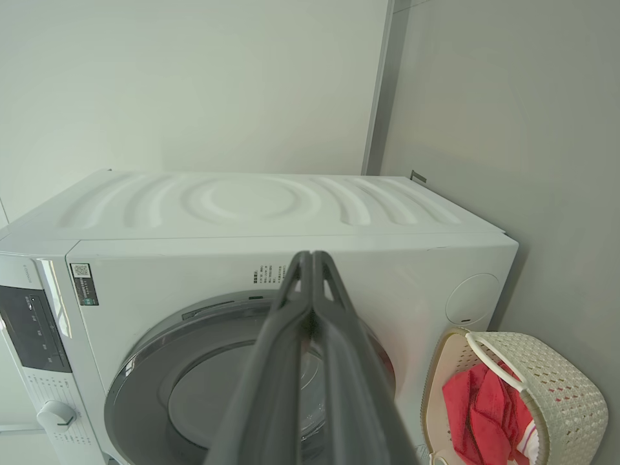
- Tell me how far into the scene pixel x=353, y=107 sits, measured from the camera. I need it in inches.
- 36.4 in.
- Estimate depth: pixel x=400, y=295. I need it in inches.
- 18.4 in.
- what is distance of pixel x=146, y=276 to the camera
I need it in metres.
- 0.398 m.
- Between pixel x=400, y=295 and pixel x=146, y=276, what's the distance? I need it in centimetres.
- 35.6 cm.
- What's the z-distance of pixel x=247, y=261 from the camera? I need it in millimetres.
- 419 mm.
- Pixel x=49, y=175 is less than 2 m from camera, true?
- Yep.
